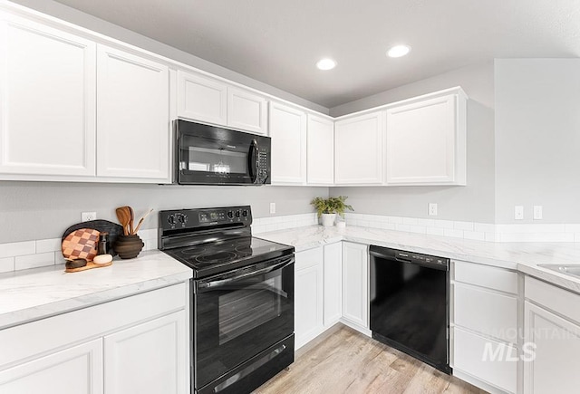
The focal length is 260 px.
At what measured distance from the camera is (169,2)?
5.24ft

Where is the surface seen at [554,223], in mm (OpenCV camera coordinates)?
(2260, 225, 2217)

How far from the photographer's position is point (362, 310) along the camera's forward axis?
251cm

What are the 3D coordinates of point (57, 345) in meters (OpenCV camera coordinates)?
(-0.99, 0.63, 1.10)

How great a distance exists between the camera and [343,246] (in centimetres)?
265

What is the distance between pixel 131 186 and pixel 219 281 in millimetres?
984

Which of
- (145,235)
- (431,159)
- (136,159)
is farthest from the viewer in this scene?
(431,159)

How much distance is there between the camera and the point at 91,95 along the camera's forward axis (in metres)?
1.46

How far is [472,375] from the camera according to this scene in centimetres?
187

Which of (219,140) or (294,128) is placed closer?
(219,140)

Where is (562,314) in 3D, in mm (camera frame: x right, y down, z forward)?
(1489, 644, 1417)

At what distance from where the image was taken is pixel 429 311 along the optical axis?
2.06m

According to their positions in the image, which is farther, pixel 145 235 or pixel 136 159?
pixel 145 235

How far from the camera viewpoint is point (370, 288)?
2445 millimetres

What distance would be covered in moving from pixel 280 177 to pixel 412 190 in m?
1.44

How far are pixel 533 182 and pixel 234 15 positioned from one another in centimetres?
275

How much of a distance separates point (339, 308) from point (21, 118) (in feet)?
9.00

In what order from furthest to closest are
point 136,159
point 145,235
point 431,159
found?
point 431,159, point 145,235, point 136,159

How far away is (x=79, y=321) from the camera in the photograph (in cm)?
115

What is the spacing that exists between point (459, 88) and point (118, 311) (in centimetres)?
286

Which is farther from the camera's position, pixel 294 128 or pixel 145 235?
pixel 294 128

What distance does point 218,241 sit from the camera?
7.44ft

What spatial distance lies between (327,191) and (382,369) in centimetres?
209
